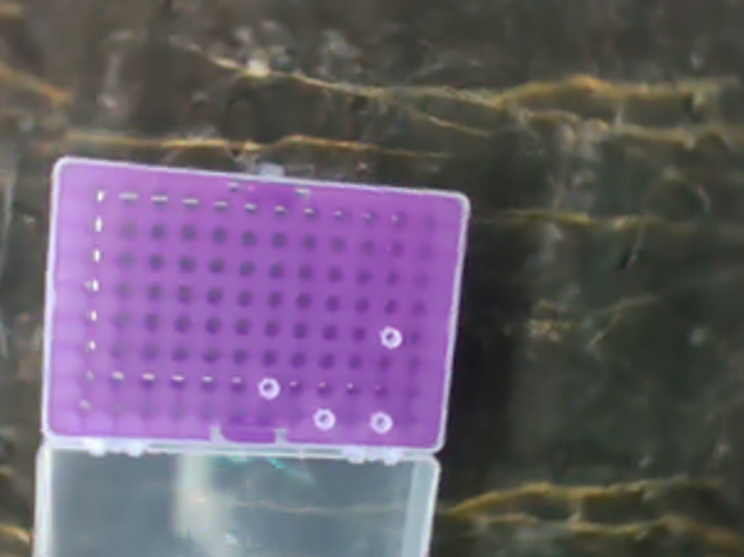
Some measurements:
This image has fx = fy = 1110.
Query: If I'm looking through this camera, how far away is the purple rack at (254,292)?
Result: around 33.1cm
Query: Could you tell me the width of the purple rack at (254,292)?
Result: around 8.0cm
